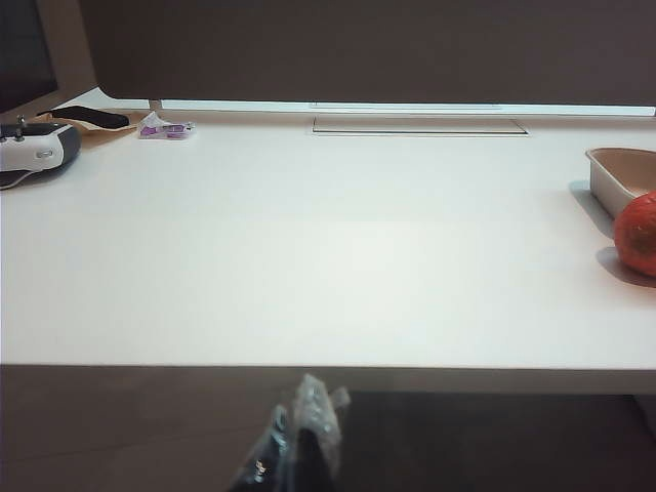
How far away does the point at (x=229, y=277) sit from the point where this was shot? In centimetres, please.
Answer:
Close to 41.2cm.
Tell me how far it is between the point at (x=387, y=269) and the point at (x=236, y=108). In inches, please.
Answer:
My estimate is 24.6in.
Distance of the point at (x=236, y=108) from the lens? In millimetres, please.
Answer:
Depth: 920mm.
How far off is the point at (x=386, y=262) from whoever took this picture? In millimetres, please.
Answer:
About 437mm.
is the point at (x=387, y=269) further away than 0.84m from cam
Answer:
no
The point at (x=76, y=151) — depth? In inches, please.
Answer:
It's roughly 25.7in from the lens.
